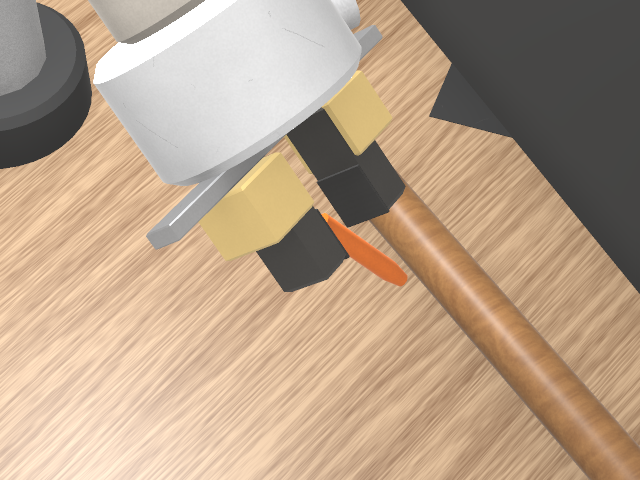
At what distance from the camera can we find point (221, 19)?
0.562 m

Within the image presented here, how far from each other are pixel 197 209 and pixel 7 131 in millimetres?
319

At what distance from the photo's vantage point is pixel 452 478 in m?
0.783

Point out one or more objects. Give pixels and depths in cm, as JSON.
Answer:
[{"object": "plug", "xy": [367, 254], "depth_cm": 62.2}]

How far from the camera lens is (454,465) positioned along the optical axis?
2.581 ft

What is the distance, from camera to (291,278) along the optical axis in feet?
1.981

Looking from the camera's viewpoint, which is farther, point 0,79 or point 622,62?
point 0,79

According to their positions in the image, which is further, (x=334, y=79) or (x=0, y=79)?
(x=0, y=79)

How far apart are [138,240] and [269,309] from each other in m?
0.074

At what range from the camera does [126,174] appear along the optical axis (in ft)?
2.915

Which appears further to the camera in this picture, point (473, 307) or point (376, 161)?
point (473, 307)

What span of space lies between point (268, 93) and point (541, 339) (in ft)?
0.887

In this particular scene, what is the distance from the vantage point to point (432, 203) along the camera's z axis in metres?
0.874

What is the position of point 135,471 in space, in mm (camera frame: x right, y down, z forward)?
(-79, 99, 788)

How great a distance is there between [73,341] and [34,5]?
0.522ft

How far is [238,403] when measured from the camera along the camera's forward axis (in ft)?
2.650

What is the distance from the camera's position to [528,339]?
2.608 feet

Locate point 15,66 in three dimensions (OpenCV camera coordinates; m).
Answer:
(-0.143, -0.081, 0.864)
